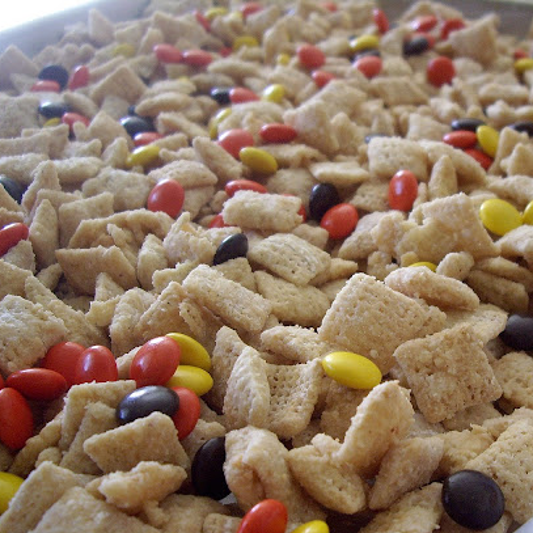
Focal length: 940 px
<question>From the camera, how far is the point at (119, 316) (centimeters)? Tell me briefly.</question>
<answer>The depth of the point at (119, 316) is 20.0 centimeters.</answer>
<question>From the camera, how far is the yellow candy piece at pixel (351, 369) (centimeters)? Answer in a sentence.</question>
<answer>The depth of the yellow candy piece at pixel (351, 369) is 18.6 centimeters.</answer>
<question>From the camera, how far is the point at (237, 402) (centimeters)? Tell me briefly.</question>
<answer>The depth of the point at (237, 402) is 18.4 centimeters.</answer>
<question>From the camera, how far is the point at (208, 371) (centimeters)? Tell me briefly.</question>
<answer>The depth of the point at (208, 371) is 19.8 centimeters.</answer>
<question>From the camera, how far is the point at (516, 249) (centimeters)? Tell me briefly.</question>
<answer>The depth of the point at (516, 249) is 22.7 centimeters.</answer>
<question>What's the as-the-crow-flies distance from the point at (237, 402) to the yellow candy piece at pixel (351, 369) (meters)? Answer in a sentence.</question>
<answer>Going straight from the point at (237, 402) to the yellow candy piece at pixel (351, 369) covers 0.023 meters.</answer>
